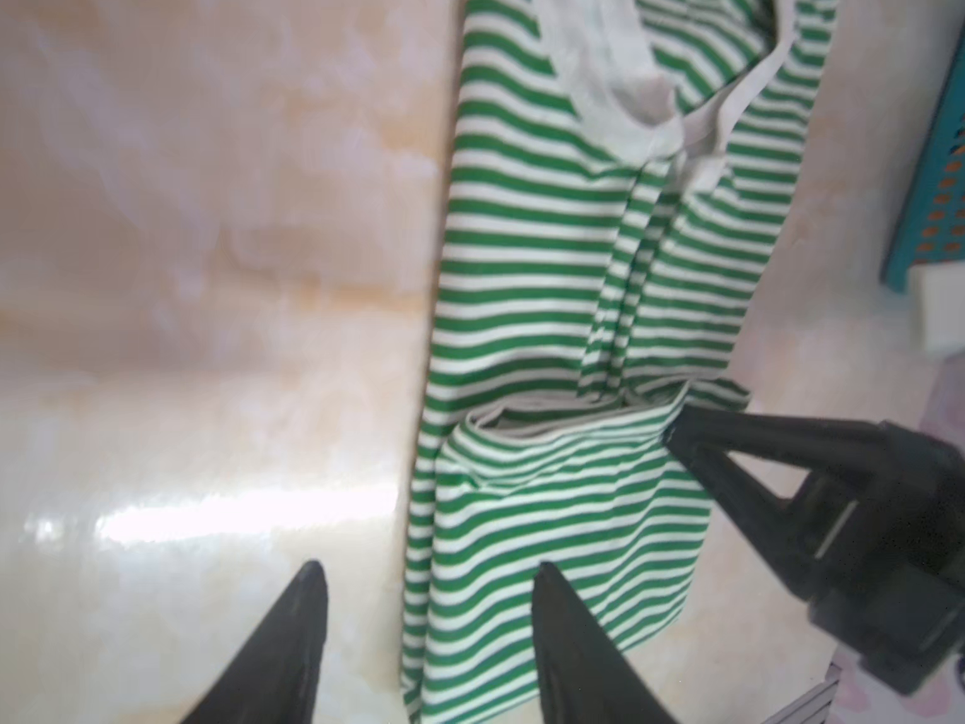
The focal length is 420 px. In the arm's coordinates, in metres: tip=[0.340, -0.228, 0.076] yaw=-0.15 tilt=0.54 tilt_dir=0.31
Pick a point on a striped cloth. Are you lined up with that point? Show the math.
Striped cloth: at (612, 230)
Spot straight below the gripper: (336, 455)
Offset right in the picture ≈ 0.108 m
Offset up in the picture ≈ 0.072 m
Picture right, in the arm's axes = (cos(yaw), sin(yaw)) = (cos(-0.15), sin(-0.15)) = (0.989, -0.149)
Picture up, in the arm's axes = (-sin(yaw), cos(yaw)) = (0.149, 0.989)
Move = offset right · picture right + offset up · picture up = 0.108 · (0.989, -0.149) + 0.072 · (0.149, 0.989) = (0.118, 0.055) m
Goal = tip + move = (0.340, -0.228) + (0.118, 0.055) = (0.458, -0.173) m
Distance to move = √(0.118² + 0.055²) = 0.130 m
Lined up (within 0.02 m)? 0.130 ≥ 0.02, so no
